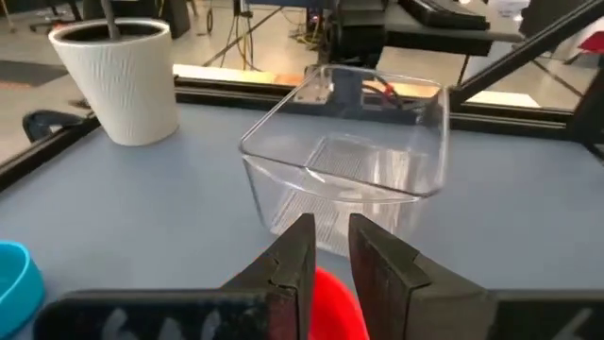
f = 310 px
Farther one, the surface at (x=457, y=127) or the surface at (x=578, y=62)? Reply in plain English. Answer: the surface at (x=578, y=62)
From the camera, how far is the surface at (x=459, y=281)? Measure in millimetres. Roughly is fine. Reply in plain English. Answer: About 61 millimeters from the camera.
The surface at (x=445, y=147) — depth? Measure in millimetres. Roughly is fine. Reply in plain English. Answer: Approximately 239 millimeters.
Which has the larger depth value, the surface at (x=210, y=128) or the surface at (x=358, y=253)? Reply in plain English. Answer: The surface at (x=210, y=128), I'd say.
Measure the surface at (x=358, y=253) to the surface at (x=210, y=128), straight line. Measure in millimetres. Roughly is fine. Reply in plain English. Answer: Straight line: 418 millimeters.
